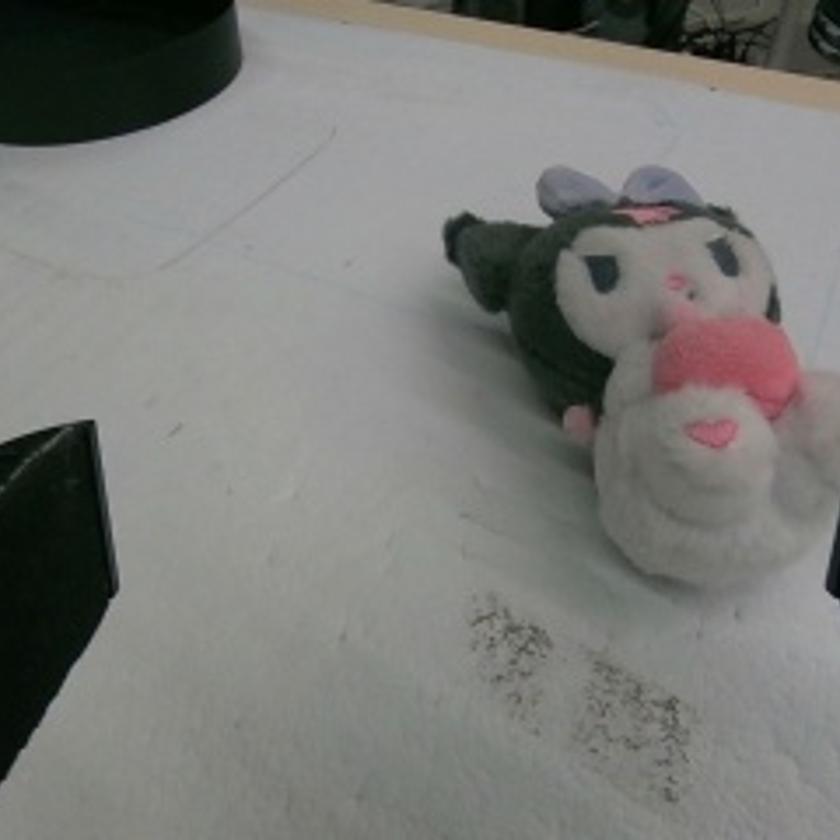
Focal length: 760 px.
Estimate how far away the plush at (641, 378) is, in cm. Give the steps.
Physical span ≈ 5.6 cm
Edge pixels: (565, 422), (777, 300)
Span in pixels = √((777 - 565)² + (422 - 300)²) = 245 px
Depth = focal length · physical span / span in pixels = 760 · 5.6 / 245 = 17.4 cm
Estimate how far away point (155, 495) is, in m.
0.20
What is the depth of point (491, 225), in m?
0.22
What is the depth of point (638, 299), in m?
0.17
